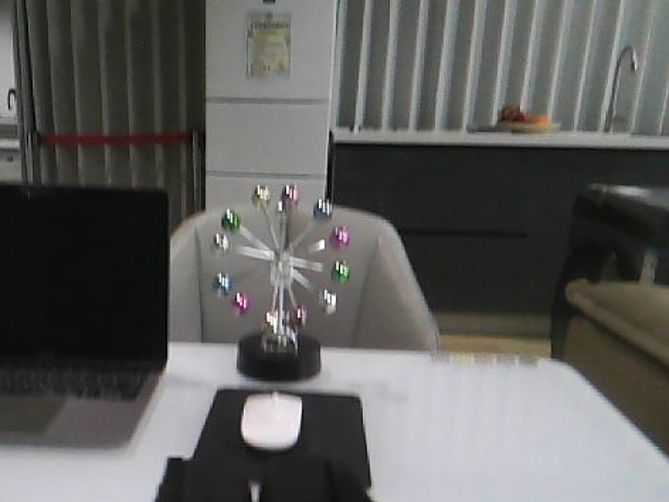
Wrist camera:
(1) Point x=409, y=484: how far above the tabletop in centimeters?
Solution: Approx. 0.0 centimetres
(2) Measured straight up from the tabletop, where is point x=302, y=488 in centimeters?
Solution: Approx. 25.7 centimetres
